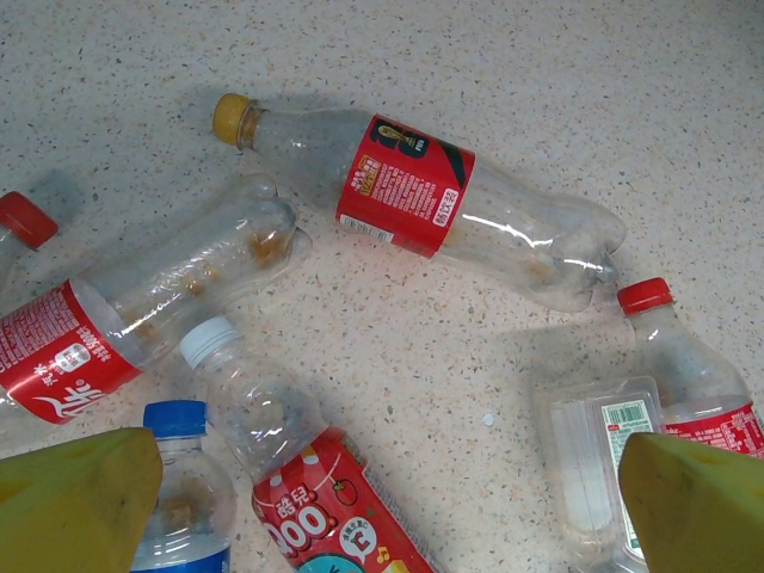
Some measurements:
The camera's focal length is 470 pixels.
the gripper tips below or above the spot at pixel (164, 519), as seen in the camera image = above
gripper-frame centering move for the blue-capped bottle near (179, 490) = 0.10 m left, 0.11 m down
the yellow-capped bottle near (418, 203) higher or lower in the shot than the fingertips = higher
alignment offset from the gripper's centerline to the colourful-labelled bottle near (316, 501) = 0.03 m left, 0.11 m down
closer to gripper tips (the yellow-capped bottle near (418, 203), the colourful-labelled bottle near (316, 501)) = the colourful-labelled bottle
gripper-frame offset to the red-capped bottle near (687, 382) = 0.17 m right, 0.10 m down, 0.15 m forward
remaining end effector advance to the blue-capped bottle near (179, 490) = 0.08 m
